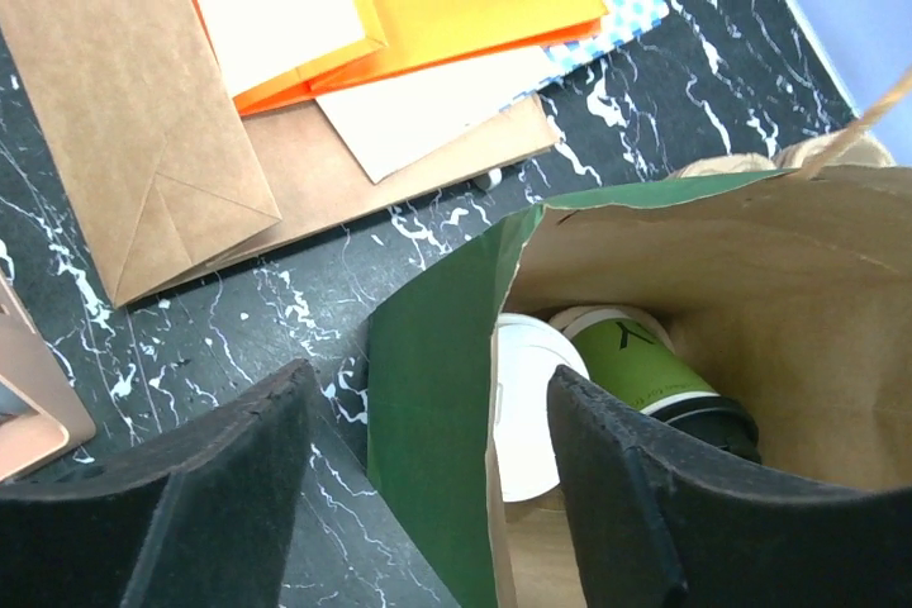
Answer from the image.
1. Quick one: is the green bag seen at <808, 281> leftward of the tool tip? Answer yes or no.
No
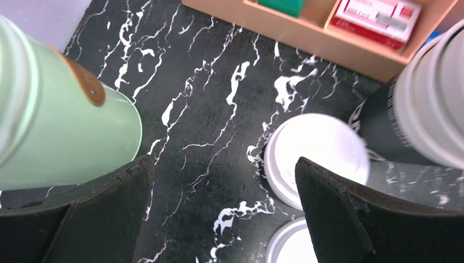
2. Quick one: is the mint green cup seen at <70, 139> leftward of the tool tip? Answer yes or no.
Yes
